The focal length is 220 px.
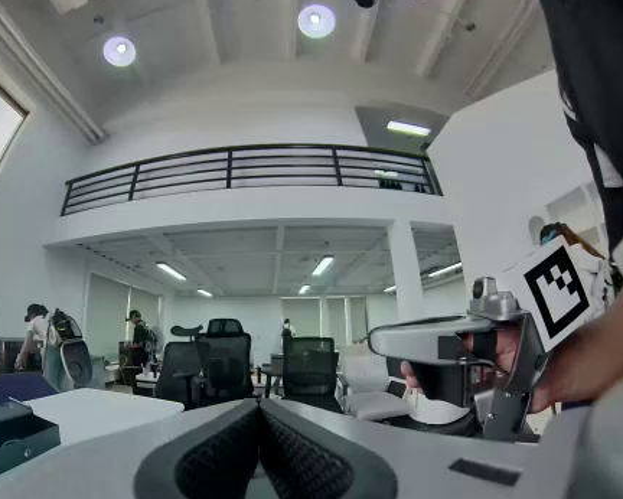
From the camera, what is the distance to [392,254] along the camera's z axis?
3.041 metres

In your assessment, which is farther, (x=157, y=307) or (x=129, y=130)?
(x=157, y=307)

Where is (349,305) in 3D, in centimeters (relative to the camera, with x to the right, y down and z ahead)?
(108.4, 149.4, 596.5)

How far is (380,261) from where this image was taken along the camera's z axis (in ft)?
17.534

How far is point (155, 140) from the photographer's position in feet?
10.370

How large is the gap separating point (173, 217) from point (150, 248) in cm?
165.6

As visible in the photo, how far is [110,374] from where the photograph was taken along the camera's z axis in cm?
283.7

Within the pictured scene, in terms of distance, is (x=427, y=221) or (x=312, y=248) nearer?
(x=427, y=221)

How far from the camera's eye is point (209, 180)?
2964mm

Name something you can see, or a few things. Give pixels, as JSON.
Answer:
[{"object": "box", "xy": [5, 433]}]

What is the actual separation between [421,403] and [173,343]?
7.795ft

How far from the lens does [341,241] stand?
165.27 inches

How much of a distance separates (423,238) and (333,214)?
92.66 inches

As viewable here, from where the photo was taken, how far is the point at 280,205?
2762 millimetres

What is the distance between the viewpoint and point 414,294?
2.676 meters

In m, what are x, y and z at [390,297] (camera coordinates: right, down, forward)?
(2.221, 1.278, 6.041)

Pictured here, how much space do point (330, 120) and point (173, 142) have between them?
274.0 cm

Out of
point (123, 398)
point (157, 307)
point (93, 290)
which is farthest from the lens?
point (157, 307)
